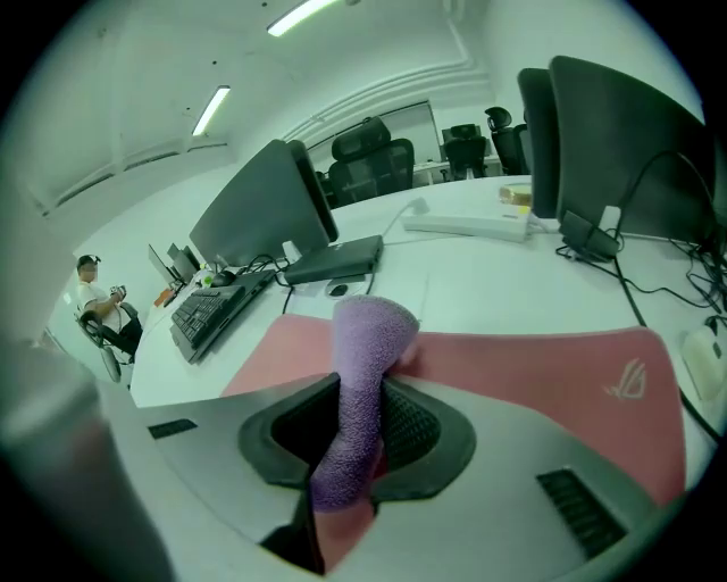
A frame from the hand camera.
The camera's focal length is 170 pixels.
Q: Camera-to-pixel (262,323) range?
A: 252 mm.
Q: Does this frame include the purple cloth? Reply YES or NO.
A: YES.
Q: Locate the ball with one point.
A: Not in frame.
